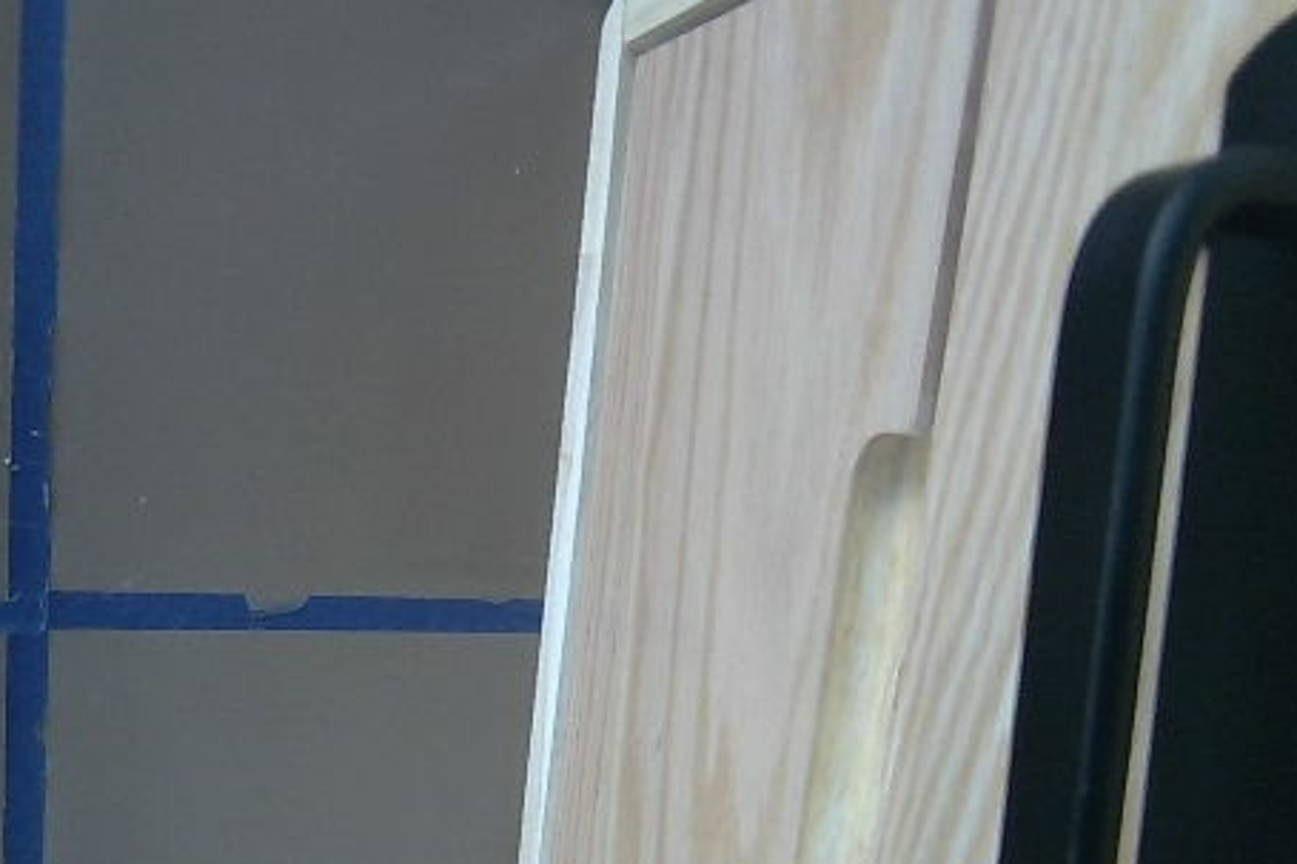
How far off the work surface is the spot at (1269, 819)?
248 mm
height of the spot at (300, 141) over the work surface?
0 mm
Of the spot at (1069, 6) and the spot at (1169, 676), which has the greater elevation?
the spot at (1169, 676)
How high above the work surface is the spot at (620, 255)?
23 mm
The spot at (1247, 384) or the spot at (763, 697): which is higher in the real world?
the spot at (1247, 384)
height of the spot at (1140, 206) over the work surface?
234 mm
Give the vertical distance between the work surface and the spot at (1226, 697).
240 mm
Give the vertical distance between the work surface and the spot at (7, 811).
0 mm
